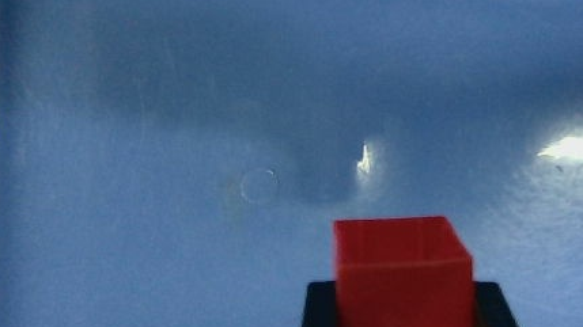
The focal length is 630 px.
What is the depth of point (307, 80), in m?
0.24
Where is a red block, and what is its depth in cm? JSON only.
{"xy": [404, 269], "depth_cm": 14.4}
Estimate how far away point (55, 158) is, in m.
0.24
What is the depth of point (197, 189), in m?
0.25
